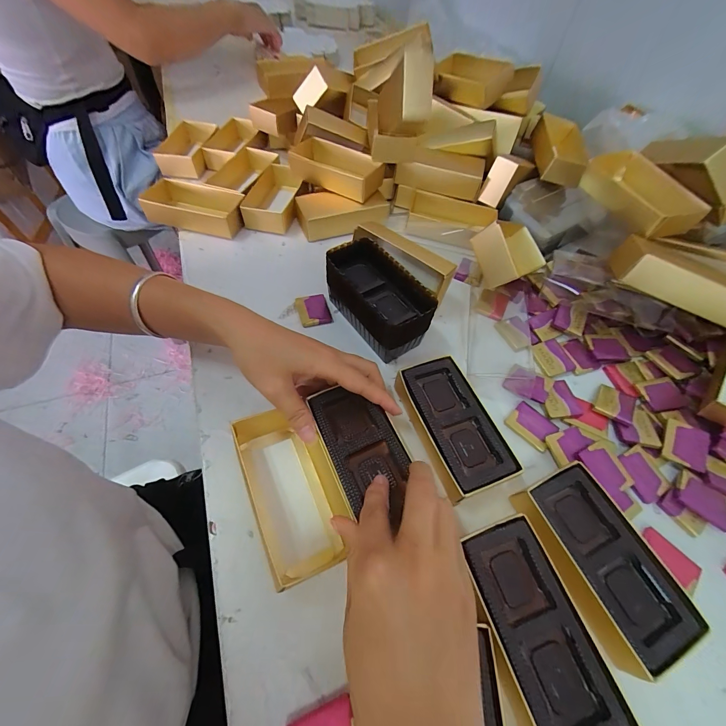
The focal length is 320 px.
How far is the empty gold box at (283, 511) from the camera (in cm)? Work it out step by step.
Opposite edges: (270, 409), (319, 573)
True size: about 13.1 cm
Size in the image = sqrt((319 - 270)^2 + (573 - 409)^2) = 171 px
Distance from the camera = focal length * true size / size in the image = 320 * 13.1 / 171 = 24.5 cm
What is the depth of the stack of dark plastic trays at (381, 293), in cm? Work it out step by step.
Opposite edges: (333, 247), (419, 345)
True size: about 13.4 cm
Size in the image = sqrt((419 - 333)^2 + (345 - 247)^2) = 130 px
Distance from the camera = focal length * true size / size in the image = 320 * 13.4 / 130 = 33.0 cm
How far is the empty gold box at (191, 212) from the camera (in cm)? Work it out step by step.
Opposite edges: (139, 197), (241, 218)
True size: about 13.7 cm
Size in the image = sqrt((241 - 139)^2 + (218 - 197)^2) = 104 px
Distance from the camera = focal length * true size / size in the image = 320 * 13.7 / 104 = 42.2 cm
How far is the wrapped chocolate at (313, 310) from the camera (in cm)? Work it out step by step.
Opposite edges: (298, 314), (329, 308)
True size: about 3.5 cm
Size in the image = sqrt((329 - 298)^2 + (314 - 308)^2) = 32 px
Distance from the camera = focal length * true size / size in the image = 320 * 3.5 / 32 = 35.0 cm
